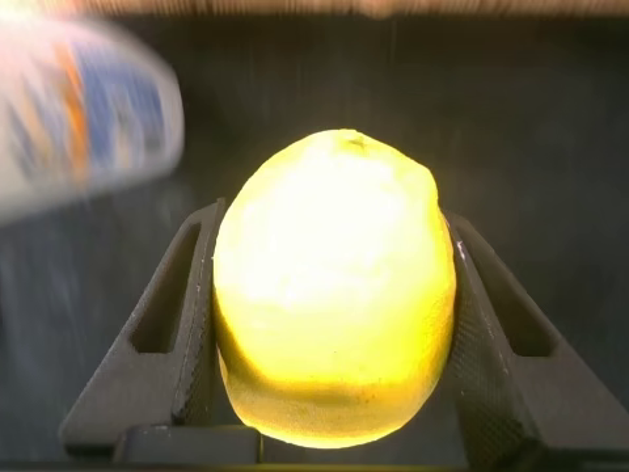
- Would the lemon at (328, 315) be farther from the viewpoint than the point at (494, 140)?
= No.
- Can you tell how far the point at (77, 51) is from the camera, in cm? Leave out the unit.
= 12.8
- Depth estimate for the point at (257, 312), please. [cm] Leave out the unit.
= 8.2
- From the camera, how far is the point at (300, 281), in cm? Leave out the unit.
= 8.0
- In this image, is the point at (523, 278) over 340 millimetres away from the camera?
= No.
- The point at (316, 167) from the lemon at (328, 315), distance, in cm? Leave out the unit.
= 3.0
